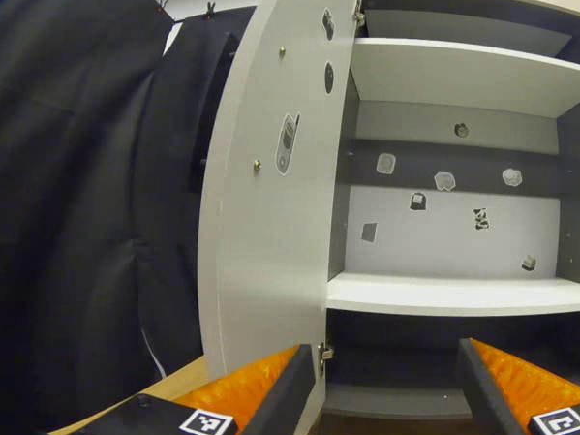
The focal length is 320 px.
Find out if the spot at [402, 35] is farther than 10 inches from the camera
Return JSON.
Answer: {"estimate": true}
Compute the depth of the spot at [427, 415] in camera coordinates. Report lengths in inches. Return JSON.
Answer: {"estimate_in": 13.0}
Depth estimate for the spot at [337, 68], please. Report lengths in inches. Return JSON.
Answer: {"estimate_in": 14.1}
